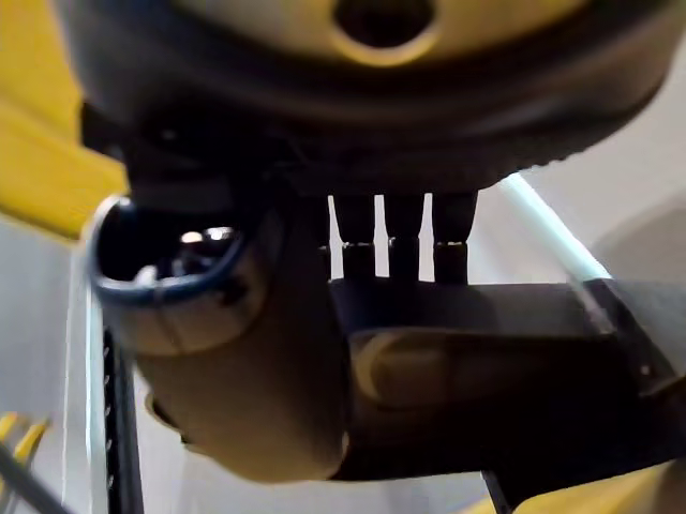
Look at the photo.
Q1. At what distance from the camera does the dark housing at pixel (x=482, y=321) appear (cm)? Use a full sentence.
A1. The range from the camera to the dark housing at pixel (x=482, y=321) is 12.6 centimetres.

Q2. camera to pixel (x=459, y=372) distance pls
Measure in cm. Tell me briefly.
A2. The range from the camera to pixel (x=459, y=372) is 12.4 centimetres.

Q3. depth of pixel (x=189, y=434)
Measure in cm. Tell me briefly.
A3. Judging by eye, pixel (x=189, y=434) is 8.6 centimetres from the camera.

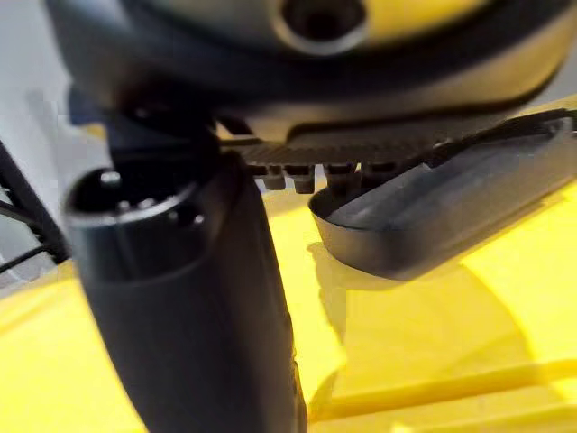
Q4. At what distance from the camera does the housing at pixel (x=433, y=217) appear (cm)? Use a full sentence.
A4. The range from the camera to the housing at pixel (x=433, y=217) is 15.0 centimetres.

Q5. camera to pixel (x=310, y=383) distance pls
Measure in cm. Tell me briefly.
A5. The range from the camera to pixel (x=310, y=383) is 12.7 centimetres.

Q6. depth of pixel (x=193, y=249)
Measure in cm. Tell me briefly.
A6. Judging by eye, pixel (x=193, y=249) is 4.7 centimetres from the camera.

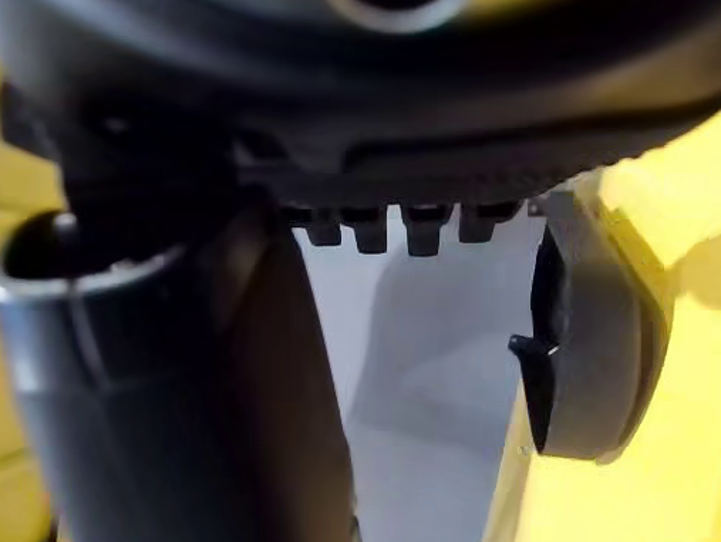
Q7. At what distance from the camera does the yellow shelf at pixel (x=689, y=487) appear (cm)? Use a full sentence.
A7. The range from the camera to the yellow shelf at pixel (x=689, y=487) is 13.6 centimetres.

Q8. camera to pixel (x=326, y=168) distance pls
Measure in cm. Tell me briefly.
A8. The range from the camera to pixel (x=326, y=168) is 6.4 centimetres.

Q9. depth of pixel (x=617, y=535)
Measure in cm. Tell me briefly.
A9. Judging by eye, pixel (x=617, y=535) is 16.1 centimetres from the camera.

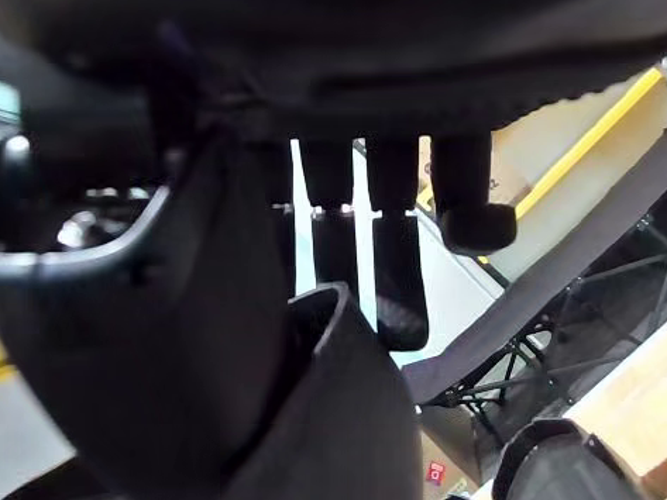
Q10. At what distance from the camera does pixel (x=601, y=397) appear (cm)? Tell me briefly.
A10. The range from the camera to pixel (x=601, y=397) is 50.0 centimetres.

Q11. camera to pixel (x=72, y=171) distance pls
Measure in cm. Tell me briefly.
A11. The range from the camera to pixel (x=72, y=171) is 6.2 centimetres.

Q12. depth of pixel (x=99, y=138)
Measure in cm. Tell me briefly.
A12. Judging by eye, pixel (x=99, y=138) is 5.9 centimetres from the camera.

